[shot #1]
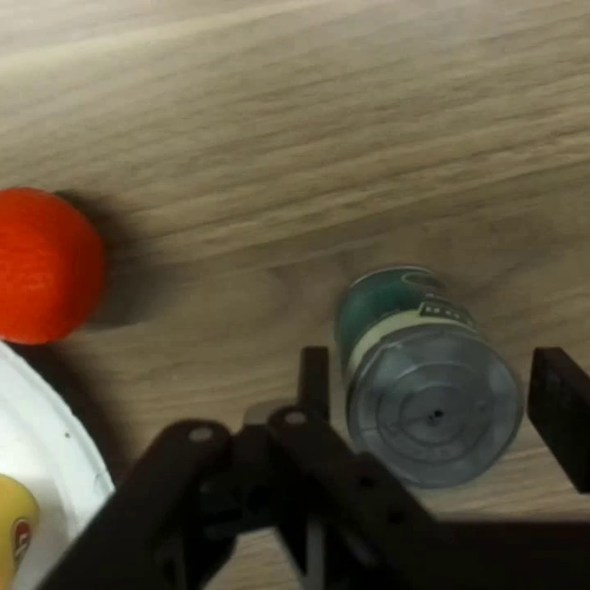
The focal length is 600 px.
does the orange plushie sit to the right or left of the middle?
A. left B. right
A. left
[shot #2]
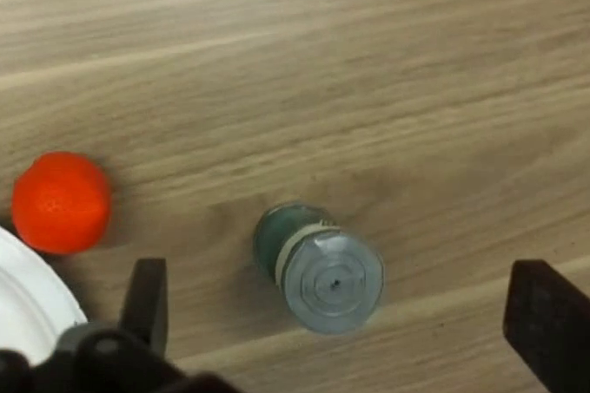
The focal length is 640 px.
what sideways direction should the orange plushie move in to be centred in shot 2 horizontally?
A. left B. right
B. right
